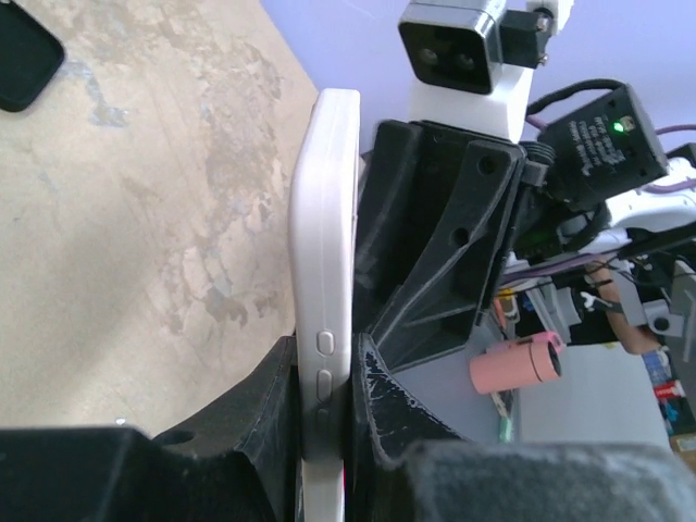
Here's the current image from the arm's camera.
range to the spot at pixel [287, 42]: 26 inches
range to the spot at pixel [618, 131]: 10 inches
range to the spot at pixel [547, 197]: 12 inches
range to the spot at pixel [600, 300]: 55 inches
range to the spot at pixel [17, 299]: 11 inches
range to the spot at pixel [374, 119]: 28 inches
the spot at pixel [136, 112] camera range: 15 inches
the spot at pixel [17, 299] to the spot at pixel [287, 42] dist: 21 inches
